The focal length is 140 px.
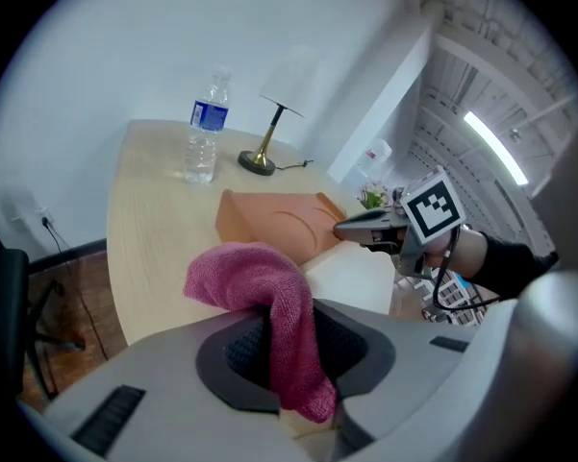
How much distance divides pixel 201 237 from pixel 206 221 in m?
0.037

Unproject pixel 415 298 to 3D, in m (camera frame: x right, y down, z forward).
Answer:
(2.294, 1.236, 1.999)

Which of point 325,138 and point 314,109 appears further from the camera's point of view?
point 325,138

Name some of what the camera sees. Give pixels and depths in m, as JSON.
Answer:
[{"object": "tray", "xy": [268, 220], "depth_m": 0.201}, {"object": "pink cloth", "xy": [268, 293], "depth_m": 0.089}]

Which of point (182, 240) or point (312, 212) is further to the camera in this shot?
point (312, 212)

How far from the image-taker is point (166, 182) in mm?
235

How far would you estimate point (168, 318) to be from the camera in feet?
0.391

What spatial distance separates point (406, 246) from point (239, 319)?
0.672ft

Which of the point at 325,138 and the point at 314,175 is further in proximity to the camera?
the point at 325,138

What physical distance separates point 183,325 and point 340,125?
146.2 centimetres

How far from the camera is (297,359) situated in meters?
0.082

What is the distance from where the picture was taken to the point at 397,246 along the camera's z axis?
192 millimetres

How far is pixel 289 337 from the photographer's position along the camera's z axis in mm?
80

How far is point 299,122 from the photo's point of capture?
908 mm

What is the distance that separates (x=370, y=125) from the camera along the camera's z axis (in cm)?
105.1

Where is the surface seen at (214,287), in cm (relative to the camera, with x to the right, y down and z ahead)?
(-5.8, 4.5, 10.3)

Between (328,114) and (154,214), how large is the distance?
53.87 inches

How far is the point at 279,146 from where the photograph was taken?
0.821 metres
